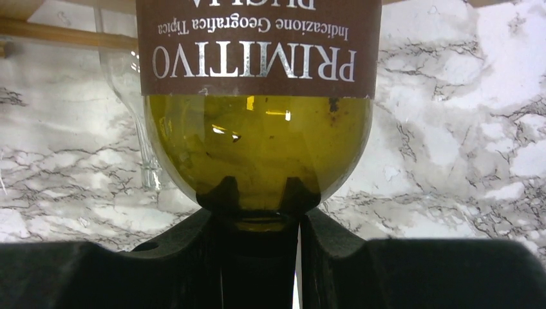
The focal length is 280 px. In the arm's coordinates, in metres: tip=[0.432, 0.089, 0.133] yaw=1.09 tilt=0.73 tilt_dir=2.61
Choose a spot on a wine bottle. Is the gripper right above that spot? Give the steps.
Wine bottle: at (258, 65)
Going straight down, the gripper lands at: (264, 191)
Offset right in the image ≈ -0.001 m
Offset up in the image ≈ 0.052 m
Image right, in the arm's axes = (cos(yaw), sin(yaw)) = (cos(1.09), sin(1.09)) = (0.462, 0.887)
Image up, in the arm's axes = (-sin(yaw), cos(yaw)) = (-0.887, 0.462)
Move = offset right × image right + offset up × image up = -0.001 × (0.462, 0.887) + 0.052 × (-0.887, 0.462) = (-0.047, 0.023) m
Target = tip + move = (0.432, 0.089) + (-0.047, 0.023) = (0.385, 0.112) m
Distance to move = √((-0.047)² + 0.023²) = 0.052 m
Lined up (within 0.02 m)? 0.052 ≥ 0.02, so no
